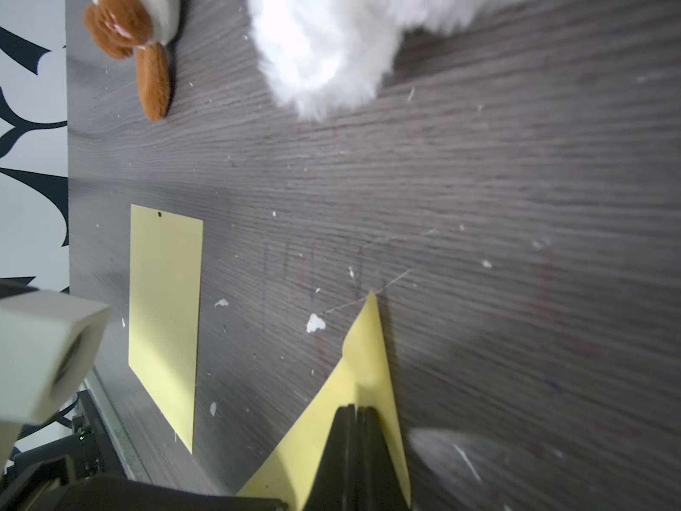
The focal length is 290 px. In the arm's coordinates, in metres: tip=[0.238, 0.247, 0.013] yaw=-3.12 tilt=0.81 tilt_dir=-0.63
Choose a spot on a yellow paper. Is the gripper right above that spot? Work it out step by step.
Yellow paper: at (168, 236)
Going straight down, the gripper lands at: (370, 417)
Offset right in the picture ≈ -0.179 m
Offset up in the picture ≈ 0.062 m
Picture right, in the arm's axes = (cos(yaw), sin(yaw)) = (cos(-3.12), sin(-3.12)) = (-1.000, -0.022)
Picture up, in the arm's axes = (-sin(yaw), cos(yaw)) = (0.022, -1.000)
Move = offset right * picture right + offset up * picture up = -0.179 * (-1.000, -0.022) + 0.062 * (0.022, -1.000) = (0.180, -0.058) m
New position = tip + move = (0.238, 0.247) + (0.180, -0.058) = (0.418, 0.189) m
Distance to move = sqrt(0.180^2 + (-0.058)^2) = 0.189 m
Lined up (within 0.02 m)? 0.189 >= 0.02, so no
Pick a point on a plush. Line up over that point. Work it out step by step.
Plush: at (131, 27)
Going straight down, the gripper lands at: (370, 417)
Offset right in the picture ≈ -0.144 m
Offset up in the picture ≈ 0.169 m
Picture right, in the arm's axes = (cos(yaw), sin(yaw)) = (cos(-3.12), sin(-3.12)) = (-1.000, -0.022)
Picture up, in the arm's axes = (-sin(yaw), cos(yaw)) = (0.022, -1.000)
Move = offset right * picture right + offset up * picture up = -0.144 * (-1.000, -0.022) + 0.169 * (0.022, -1.000) = (0.148, -0.166) m
New position = tip + move = (0.238, 0.247) + (0.148, -0.166) = (0.386, 0.081) m
Distance to move = sqrt(0.148^2 + (-0.166)^2) = 0.222 m
Lined up to begin with (within 0.02 m)? 0.222 >= 0.02, so no
